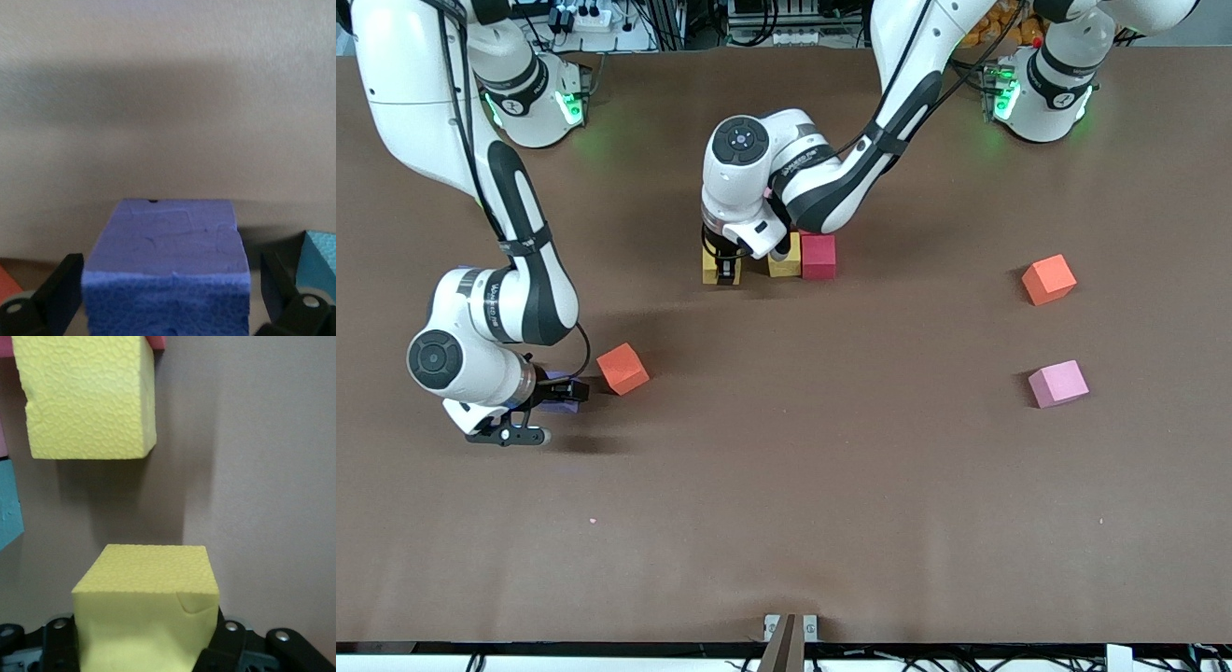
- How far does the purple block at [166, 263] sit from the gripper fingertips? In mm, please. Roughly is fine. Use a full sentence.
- Measured at the fingertips, my distance to the purple block at [166, 263] is 54 mm.
